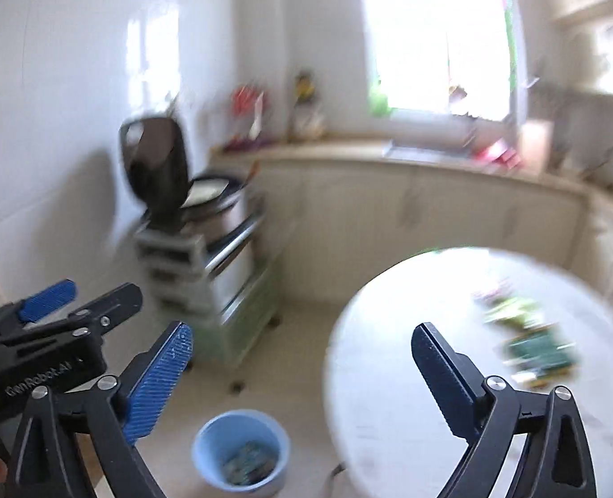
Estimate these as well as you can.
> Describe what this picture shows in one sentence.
A blurry view of a bright kitchen, with black gripper fingers in the foreground, a round table on the right and a counter under a window at the back.
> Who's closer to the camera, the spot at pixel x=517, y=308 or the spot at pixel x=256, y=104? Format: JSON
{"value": "spot at pixel x=517, y=308"}
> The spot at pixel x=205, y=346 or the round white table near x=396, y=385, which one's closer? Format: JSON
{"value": "round white table near x=396, y=385"}
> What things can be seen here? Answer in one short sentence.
A table with some small packets on it, a bin, a rice cooker with its lid open on a wheeled rack, a counter, cabinets, a window and black gripper parts.
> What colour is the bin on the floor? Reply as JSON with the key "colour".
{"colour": "blue"}
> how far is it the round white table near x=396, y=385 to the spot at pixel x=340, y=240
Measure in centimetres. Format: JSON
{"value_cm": 92.3}
